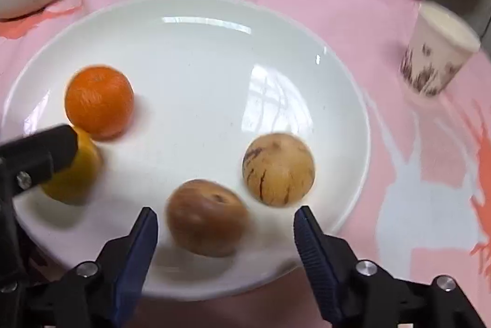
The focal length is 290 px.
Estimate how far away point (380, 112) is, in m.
0.224
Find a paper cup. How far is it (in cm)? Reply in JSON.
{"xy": [442, 42], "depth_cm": 18.5}
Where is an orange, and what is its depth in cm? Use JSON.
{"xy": [100, 99], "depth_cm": 15.9}
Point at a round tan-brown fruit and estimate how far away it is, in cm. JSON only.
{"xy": [279, 164], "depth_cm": 14.7}
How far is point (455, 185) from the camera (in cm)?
18.2
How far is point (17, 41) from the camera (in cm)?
24.0
